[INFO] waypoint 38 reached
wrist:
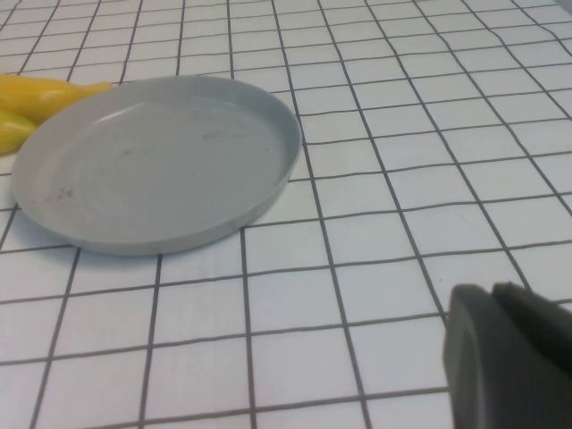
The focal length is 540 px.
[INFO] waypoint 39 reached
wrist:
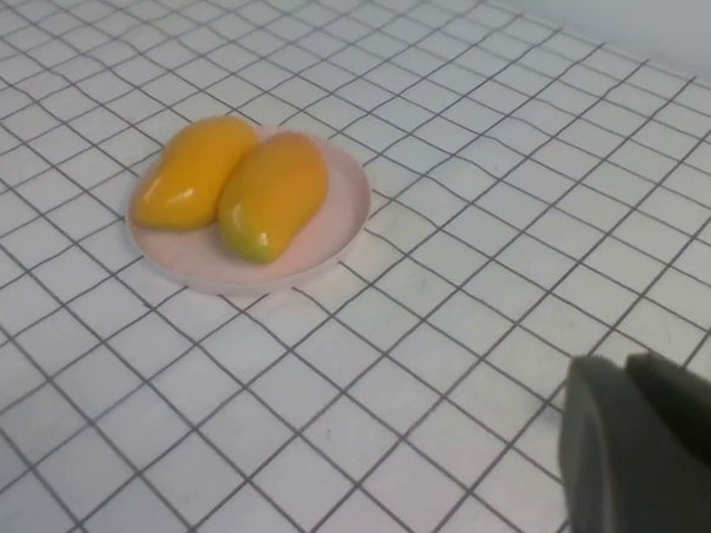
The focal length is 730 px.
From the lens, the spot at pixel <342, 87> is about 684 mm away.
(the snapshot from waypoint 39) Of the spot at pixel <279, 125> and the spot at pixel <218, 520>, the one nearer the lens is the spot at pixel <218, 520>.
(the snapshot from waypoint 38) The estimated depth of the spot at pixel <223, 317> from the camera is 280 mm.
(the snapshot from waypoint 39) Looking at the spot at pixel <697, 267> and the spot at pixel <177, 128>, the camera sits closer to the spot at pixel <697, 267>.
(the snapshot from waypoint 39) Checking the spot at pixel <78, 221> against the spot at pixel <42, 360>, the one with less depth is the spot at pixel <42, 360>.
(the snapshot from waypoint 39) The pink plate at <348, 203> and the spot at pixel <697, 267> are 257 mm apart.
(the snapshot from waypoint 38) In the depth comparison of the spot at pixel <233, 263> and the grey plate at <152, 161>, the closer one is the spot at pixel <233, 263>.
